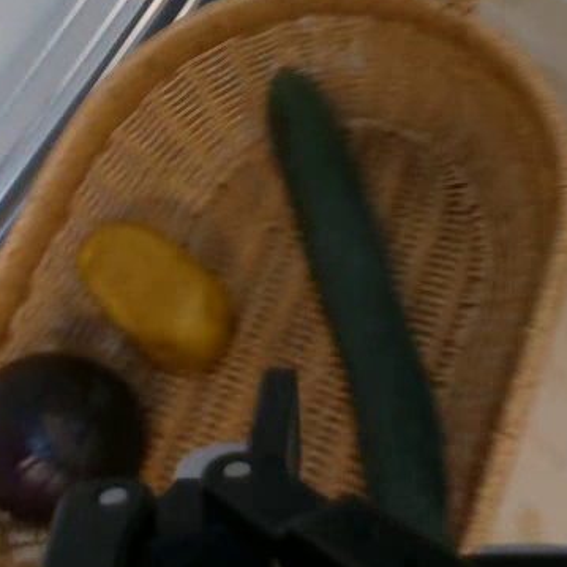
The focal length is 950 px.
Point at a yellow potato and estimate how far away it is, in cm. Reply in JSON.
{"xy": [153, 294], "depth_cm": 45.5}
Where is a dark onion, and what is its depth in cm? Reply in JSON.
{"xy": [51, 435], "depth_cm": 42.1}
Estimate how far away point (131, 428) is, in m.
0.444
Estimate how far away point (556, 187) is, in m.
0.417
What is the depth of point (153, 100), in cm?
52.0
